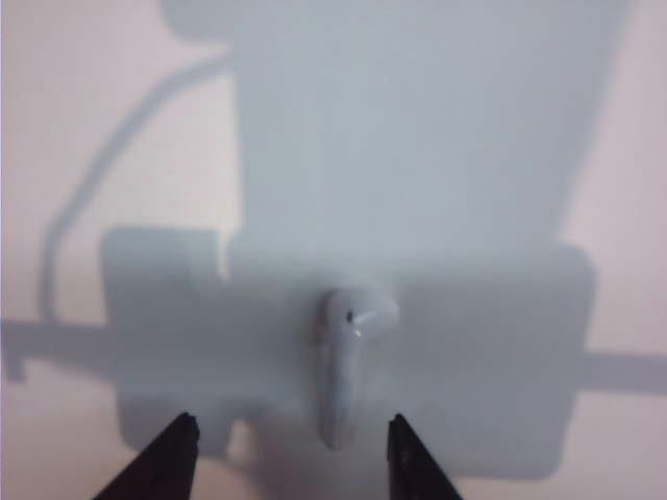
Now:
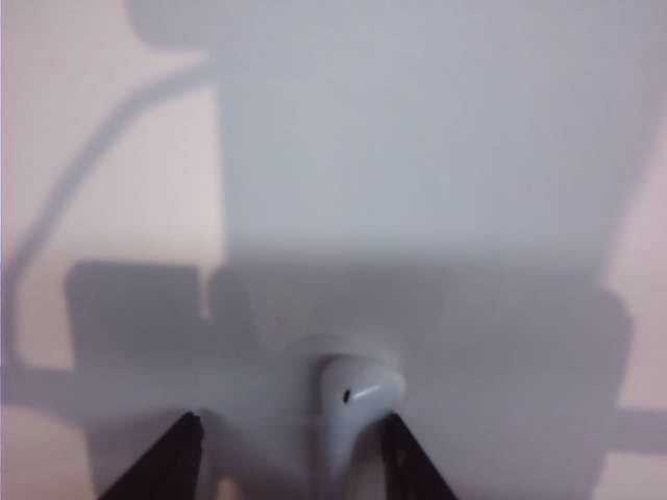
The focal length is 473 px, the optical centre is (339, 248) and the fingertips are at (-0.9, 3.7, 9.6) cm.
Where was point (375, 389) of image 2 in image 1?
[373, 313]
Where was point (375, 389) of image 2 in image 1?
[373, 313]
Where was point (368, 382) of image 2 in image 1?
[367, 307]
